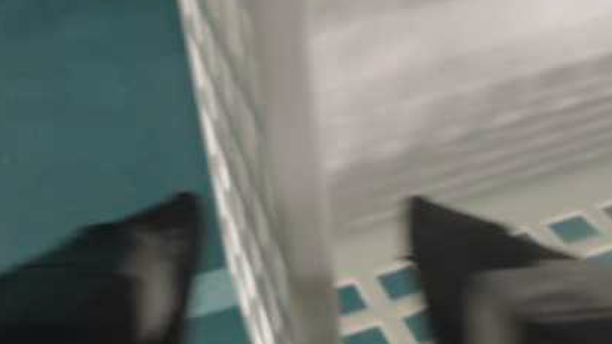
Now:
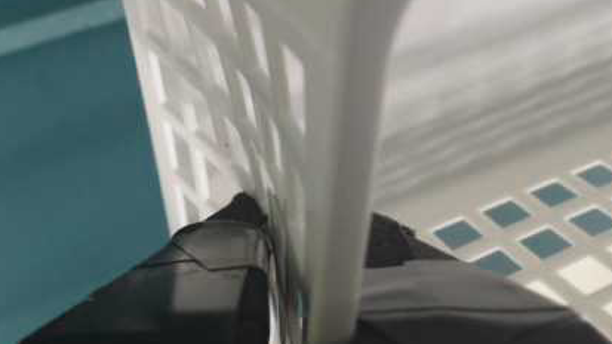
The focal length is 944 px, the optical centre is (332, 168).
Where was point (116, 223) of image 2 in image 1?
out of view
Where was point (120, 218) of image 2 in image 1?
out of view
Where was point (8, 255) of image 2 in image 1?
out of view
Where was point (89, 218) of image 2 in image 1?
out of view
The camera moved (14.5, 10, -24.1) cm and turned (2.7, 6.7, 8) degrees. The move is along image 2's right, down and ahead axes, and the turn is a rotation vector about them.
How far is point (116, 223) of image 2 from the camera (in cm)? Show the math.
In image 1: out of view, so can't triangulate
Estimated depth ~ 54.0 cm
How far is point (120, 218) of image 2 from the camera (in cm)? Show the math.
In image 1: out of view, so can't triangulate
Estimated depth ~ 54.0 cm
